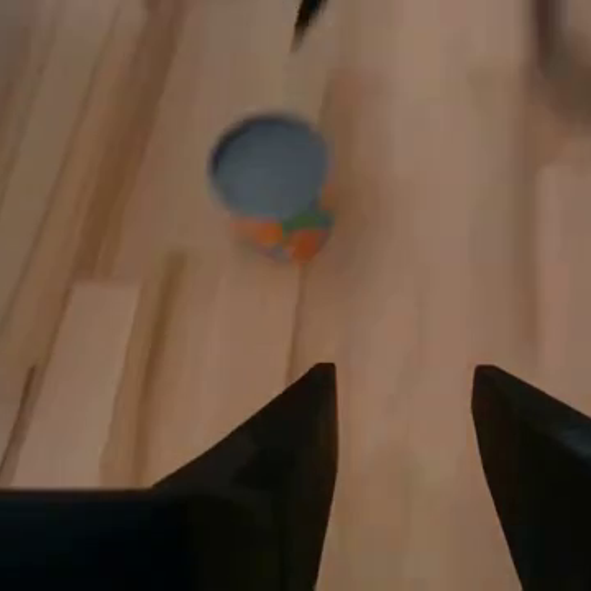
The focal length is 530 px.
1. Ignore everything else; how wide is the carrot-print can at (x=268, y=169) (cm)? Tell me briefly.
A grasp on the carrot-print can at (x=268, y=169) requires a jaw opening of about 5.4 cm.
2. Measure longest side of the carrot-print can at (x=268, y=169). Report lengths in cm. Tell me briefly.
The actual length of the carrot-print can at (x=268, y=169) is close to 7.5 cm.
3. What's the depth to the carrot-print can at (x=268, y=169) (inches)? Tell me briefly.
The camera sees the carrot-print can at (x=268, y=169) at a depth of 10.7 in.
